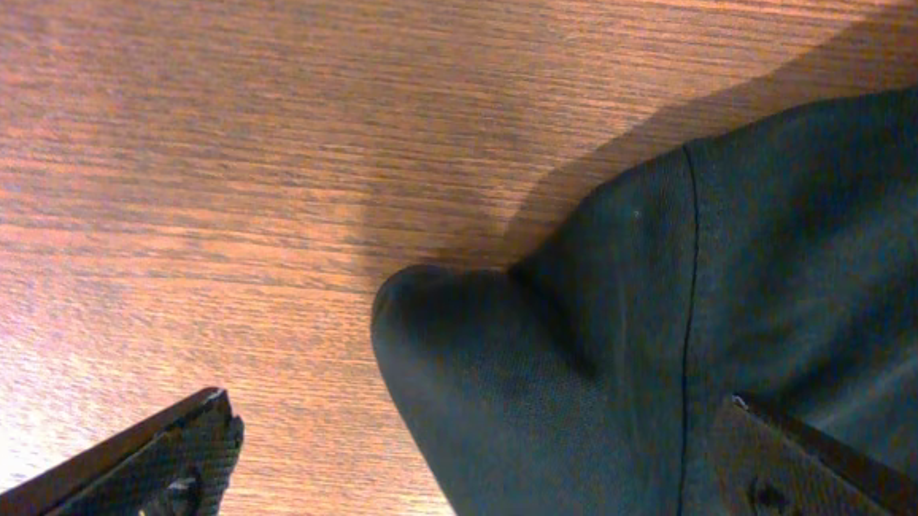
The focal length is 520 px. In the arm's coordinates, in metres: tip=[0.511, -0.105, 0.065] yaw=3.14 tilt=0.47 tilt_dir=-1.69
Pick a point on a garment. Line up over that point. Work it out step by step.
Garment: pixel (766, 269)
Spot straight below the gripper: (463, 359)
Offset right in the picture ~ 0.099 m
Offset up in the picture ~ 0.024 m
Picture right, in the arm's axes = (cos(yaw), sin(yaw)) = (cos(3.14), sin(3.14)) = (-1.000, 0.002)
Picture up, in the arm's axes = (-sin(yaw), cos(yaw)) = (-0.002, -1.000)
Move = offset right * picture right + offset up * picture up = 0.099 * (-1.000, 0.002) + 0.024 * (-0.002, -1.000) = (-0.099, -0.024) m
New position = tip + move = (0.511, -0.105) + (-0.099, -0.024) = (0.412, -0.129) m
Length of the move = sqrt((-0.099)**2 + (-0.024)**2) = 0.102 m
Lined up before the move (within 0.02 m)? 0.102 >= 0.02, so no
